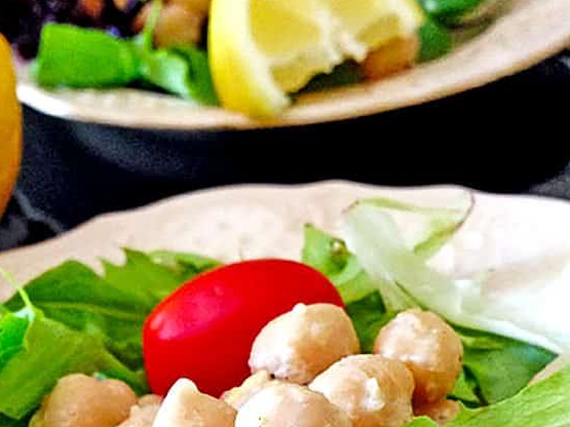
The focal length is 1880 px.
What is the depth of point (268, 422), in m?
0.168
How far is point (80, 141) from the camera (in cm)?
27.1
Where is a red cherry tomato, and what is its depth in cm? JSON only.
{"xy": [223, 321], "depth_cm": 19.9}
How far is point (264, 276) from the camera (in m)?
0.201
